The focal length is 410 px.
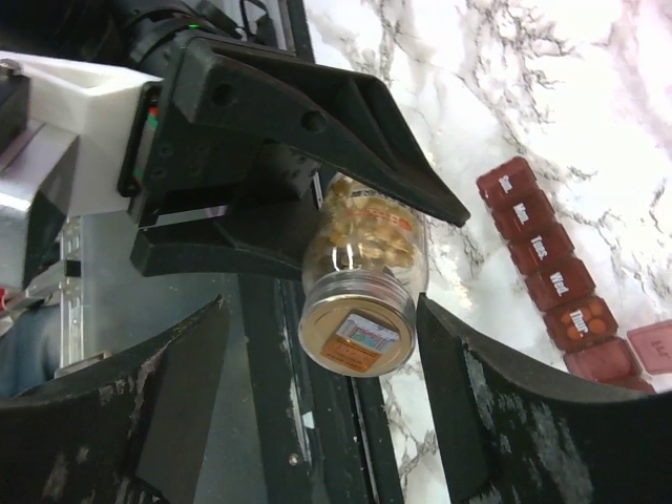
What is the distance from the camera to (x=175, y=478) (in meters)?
0.100

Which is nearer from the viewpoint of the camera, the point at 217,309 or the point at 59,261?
the point at 217,309

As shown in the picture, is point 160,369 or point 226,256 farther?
point 226,256

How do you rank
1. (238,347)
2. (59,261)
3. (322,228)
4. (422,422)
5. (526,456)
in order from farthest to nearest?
(59,261)
(238,347)
(422,422)
(322,228)
(526,456)

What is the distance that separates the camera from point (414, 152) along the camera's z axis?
0.604 ft

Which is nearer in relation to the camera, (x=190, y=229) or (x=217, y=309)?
(x=217, y=309)

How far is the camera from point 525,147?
1.083ft

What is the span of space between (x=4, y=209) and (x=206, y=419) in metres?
0.080

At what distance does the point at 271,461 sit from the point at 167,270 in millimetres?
331

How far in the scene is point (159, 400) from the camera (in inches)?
3.60

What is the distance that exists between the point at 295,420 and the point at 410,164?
0.324m

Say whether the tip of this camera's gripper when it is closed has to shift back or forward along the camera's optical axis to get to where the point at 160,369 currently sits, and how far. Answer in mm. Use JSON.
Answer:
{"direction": "back", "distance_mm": 57}

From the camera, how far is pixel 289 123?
0.471 feet

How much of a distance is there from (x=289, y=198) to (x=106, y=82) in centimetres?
10.7

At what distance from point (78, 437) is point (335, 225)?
112mm

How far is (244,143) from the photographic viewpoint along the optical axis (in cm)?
17.0

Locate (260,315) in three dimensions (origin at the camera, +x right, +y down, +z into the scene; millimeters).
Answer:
(-88, 69, 464)

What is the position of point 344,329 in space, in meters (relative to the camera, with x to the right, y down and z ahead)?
(0.002, 0.025, 0.137)

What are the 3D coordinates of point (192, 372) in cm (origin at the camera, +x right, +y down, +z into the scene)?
(-4.0, 3.2, 11.2)

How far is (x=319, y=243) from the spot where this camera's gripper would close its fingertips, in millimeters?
28

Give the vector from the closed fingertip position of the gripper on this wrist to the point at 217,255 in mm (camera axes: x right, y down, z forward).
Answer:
(-47, -19, 31)

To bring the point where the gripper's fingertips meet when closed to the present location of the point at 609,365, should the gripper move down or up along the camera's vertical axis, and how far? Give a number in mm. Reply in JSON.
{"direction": "down", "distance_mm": 53}

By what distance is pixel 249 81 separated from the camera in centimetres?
12.8

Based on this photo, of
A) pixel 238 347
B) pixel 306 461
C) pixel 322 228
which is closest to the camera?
pixel 322 228

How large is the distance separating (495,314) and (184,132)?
270 millimetres

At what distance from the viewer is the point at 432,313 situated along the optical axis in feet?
0.420

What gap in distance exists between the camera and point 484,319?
33.1 centimetres
